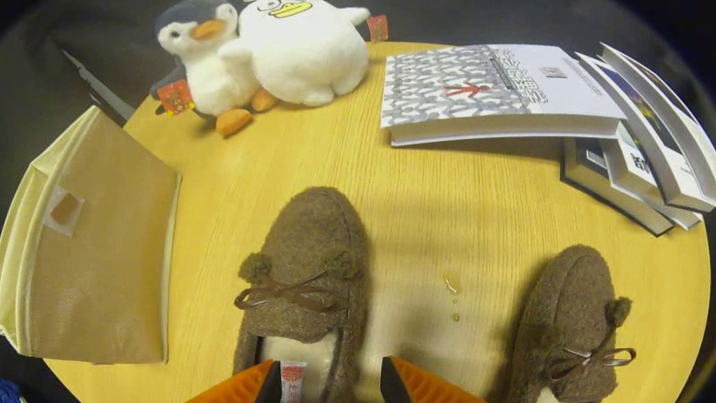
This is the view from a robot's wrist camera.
From the viewpoint of this photo, the round wooden table @ 425,213 is 24.9 centimeters away.
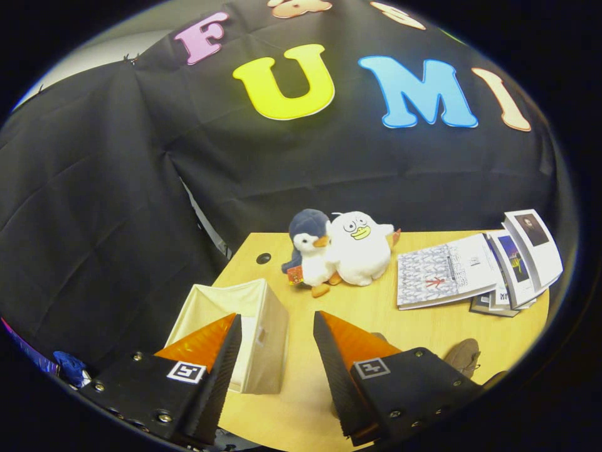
From the viewpoint of this photo, the blue-grey penguin @ 311,248 is 41.9 centimeters away.
